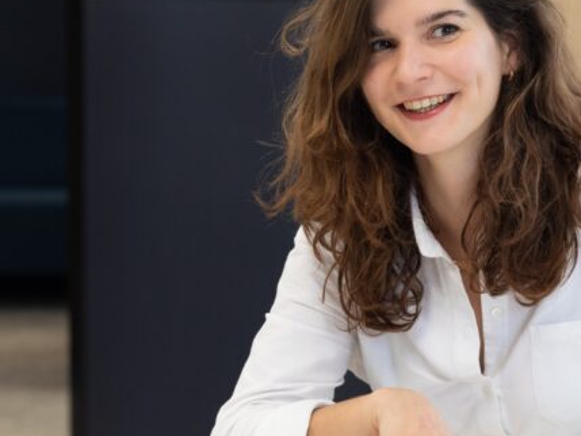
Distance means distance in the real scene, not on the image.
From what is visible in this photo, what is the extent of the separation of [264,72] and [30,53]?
3358mm

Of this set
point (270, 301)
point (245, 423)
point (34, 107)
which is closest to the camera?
point (245, 423)

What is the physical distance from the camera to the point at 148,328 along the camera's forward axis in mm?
4476

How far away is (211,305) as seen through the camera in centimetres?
434

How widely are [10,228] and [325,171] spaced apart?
517cm

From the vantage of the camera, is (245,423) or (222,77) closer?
(245,423)

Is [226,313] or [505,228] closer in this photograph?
[505,228]

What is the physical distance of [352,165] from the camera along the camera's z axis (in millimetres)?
2108

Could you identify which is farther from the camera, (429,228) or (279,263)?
(279,263)

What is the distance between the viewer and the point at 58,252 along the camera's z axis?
7.21m

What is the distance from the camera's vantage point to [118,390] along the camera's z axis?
4575 mm

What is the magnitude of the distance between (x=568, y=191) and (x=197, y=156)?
239cm

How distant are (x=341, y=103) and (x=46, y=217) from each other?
513cm

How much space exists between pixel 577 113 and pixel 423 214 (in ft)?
0.77

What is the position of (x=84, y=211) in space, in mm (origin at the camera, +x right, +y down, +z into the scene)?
(-547, -16, 4573)

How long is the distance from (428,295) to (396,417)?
33 centimetres

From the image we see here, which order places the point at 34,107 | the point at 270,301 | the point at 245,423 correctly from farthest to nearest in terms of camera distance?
the point at 34,107, the point at 270,301, the point at 245,423

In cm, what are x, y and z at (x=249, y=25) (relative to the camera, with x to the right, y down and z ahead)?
(-10, -48, 422)

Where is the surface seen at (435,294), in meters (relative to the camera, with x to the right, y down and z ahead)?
(0.17, 0.09, 2.05)

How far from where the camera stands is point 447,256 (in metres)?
2.04

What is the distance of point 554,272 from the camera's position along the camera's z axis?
1.98 meters

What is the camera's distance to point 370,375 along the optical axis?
2.09 m

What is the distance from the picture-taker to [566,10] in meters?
3.83
